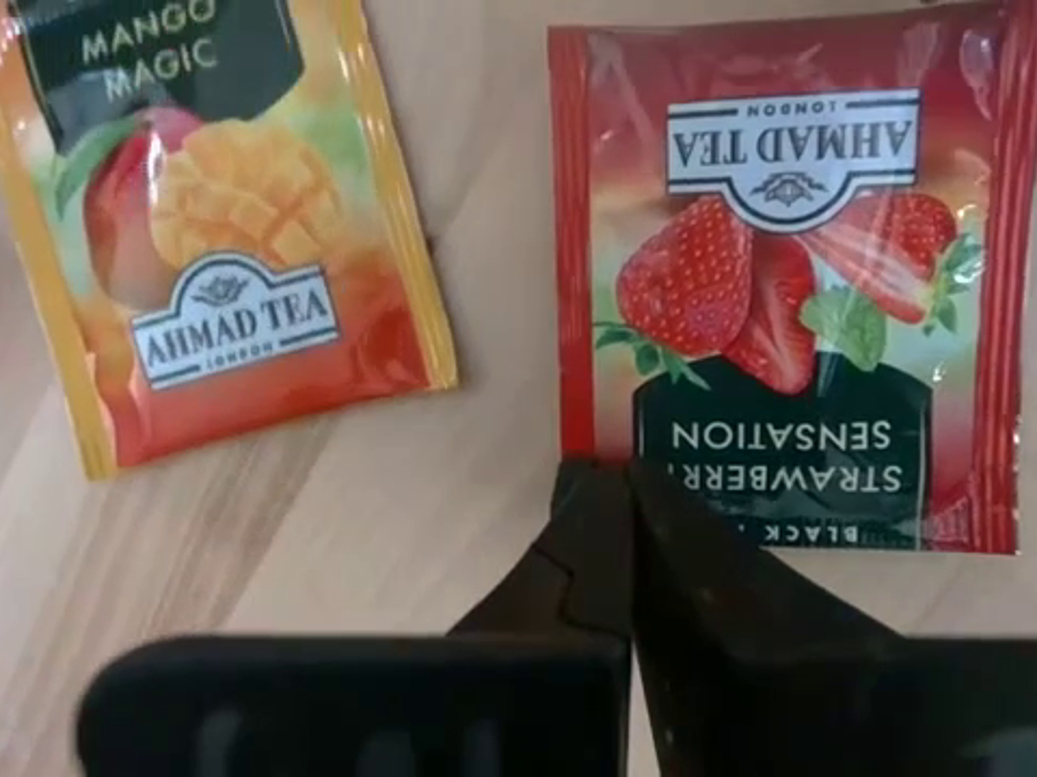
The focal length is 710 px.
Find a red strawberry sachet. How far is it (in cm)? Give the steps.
Pixel: (796, 158)
Edge pixels: (560, 276), (1022, 276)
Size in the image = 1022 − 560 = 462 px
True size ≈ 6.5 cm
Distance = focal length × true size ÷ size in the image = 710 × 6.5 ÷ 462 = 10.0 cm
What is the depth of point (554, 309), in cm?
10.8
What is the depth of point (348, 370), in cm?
10.9
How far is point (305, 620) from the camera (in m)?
0.117
